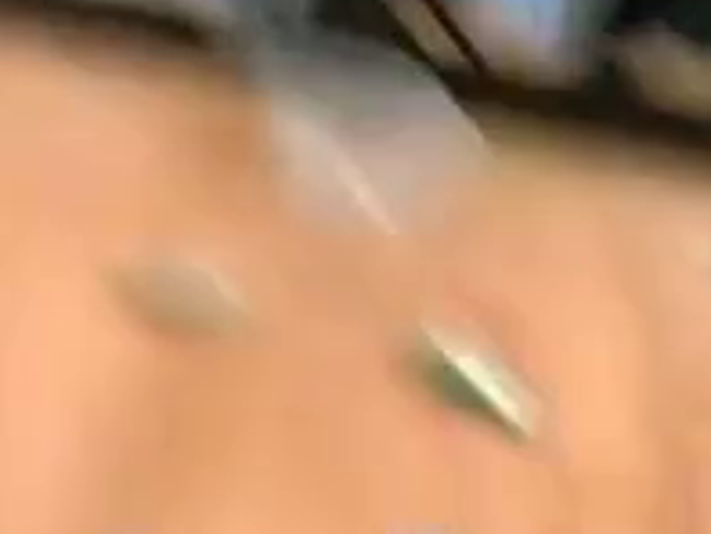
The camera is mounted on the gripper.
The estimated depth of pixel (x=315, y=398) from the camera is 50.5 centimeters.
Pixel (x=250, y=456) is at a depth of 46.4 centimeters.
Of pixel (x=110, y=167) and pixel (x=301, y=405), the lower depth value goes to pixel (x=301, y=405).
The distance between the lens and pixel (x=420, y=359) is 54.7 centimeters.
